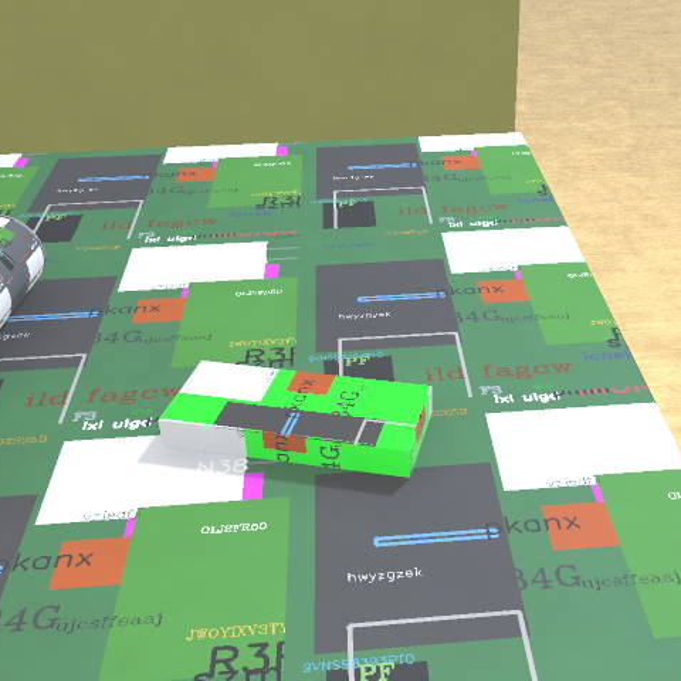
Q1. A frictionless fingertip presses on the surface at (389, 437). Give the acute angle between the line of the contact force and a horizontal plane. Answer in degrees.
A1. 90 deg

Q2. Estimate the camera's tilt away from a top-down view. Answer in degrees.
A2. 58 deg

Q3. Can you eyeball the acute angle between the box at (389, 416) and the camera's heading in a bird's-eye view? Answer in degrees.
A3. 72 deg

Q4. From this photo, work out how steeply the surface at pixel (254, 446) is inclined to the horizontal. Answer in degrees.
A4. 90 deg

